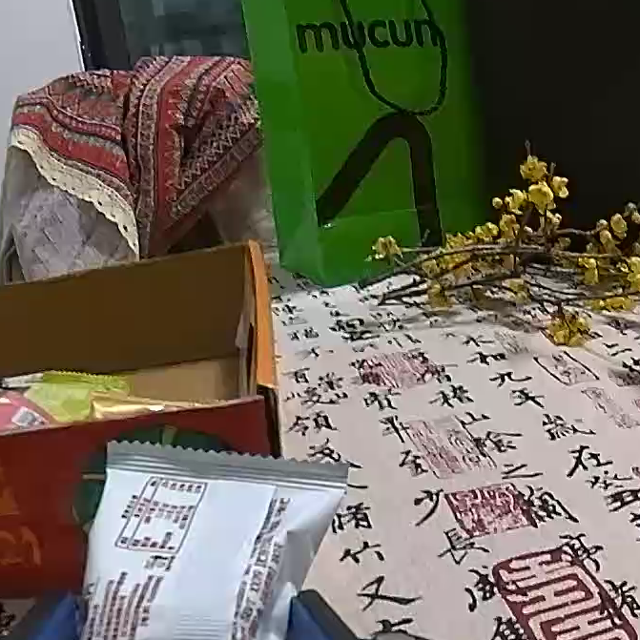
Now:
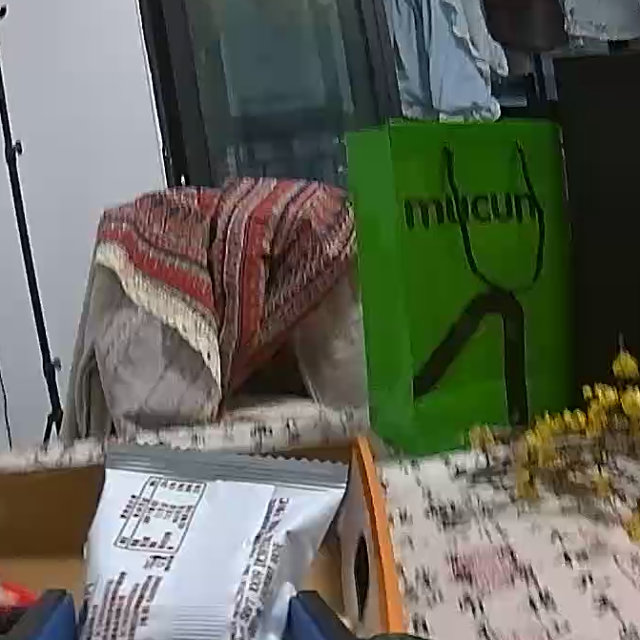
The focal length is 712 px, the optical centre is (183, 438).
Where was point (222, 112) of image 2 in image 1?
[145, 11]
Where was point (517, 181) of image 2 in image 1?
[416, 8]
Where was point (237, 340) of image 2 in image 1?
[154, 212]
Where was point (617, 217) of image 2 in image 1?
[523, 40]
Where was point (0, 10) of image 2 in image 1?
out of view
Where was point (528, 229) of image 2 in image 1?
[430, 54]
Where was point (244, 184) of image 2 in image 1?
[158, 62]
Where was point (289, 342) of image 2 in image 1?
[210, 214]
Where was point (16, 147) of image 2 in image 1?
out of view
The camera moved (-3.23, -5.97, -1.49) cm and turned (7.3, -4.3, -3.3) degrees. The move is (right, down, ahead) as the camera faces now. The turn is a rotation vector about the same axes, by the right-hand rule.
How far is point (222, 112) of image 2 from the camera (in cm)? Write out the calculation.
In image 1: (145, 11)
Lens distortion: too large to triangulate
Estimated depth ~ 191.8 cm
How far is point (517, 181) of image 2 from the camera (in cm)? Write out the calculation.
In image 1: (416, 8)
Lens distortion: too large to triangulate
Estimated depth ~ 50.0 cm
